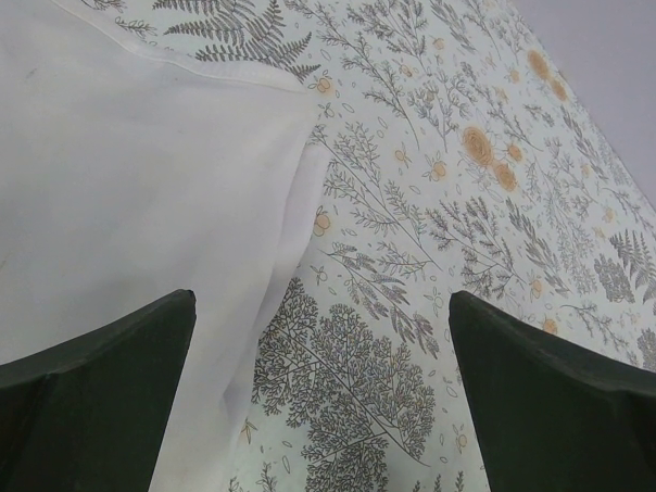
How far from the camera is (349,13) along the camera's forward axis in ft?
1.143

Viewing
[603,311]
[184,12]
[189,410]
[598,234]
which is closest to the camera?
[189,410]

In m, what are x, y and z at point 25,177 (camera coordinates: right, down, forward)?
(-0.130, -0.029, 0.180)

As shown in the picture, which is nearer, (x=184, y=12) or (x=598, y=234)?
(x=184, y=12)

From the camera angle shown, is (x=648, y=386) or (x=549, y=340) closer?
(x=648, y=386)

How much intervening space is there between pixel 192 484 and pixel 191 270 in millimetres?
95

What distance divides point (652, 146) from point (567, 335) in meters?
0.313

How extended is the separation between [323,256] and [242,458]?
12.1 cm

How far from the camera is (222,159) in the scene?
22.5 centimetres

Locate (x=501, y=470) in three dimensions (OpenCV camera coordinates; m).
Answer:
(0.045, 0.058, 0.108)

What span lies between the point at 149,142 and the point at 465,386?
0.586ft

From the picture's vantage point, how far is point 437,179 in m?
0.344

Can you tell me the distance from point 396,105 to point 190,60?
16.9 centimetres

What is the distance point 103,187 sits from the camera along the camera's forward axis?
0.192 metres

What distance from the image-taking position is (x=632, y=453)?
0.201 feet

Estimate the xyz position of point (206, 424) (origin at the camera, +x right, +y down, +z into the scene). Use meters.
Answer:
(-0.055, 0.080, 0.189)

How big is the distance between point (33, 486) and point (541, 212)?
43.3 centimetres

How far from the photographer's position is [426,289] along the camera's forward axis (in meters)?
0.304

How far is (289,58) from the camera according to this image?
30.1cm

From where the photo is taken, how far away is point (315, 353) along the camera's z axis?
9.63 inches

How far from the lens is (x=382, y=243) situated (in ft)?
0.965

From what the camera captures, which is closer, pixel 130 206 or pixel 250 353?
pixel 130 206

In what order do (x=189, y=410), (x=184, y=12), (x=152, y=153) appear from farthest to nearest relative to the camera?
(x=184, y=12) → (x=152, y=153) → (x=189, y=410)
